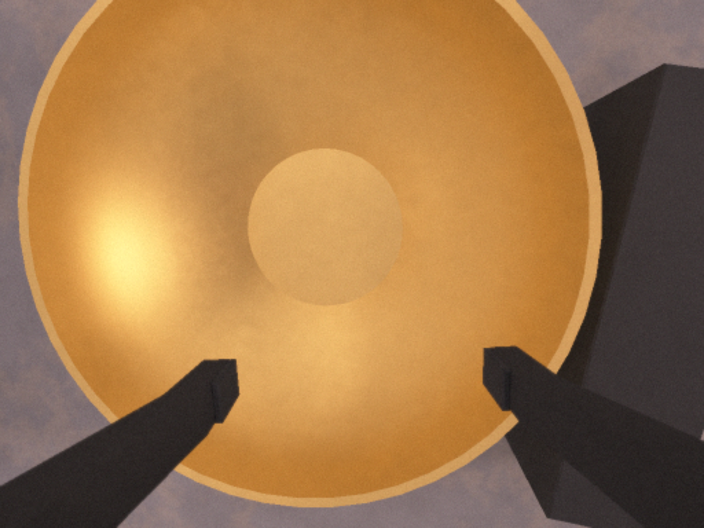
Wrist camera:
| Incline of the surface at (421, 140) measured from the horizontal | 37 deg |
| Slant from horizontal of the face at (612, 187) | 90 deg |
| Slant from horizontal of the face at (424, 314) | 37 deg |
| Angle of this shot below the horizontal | 81 deg |
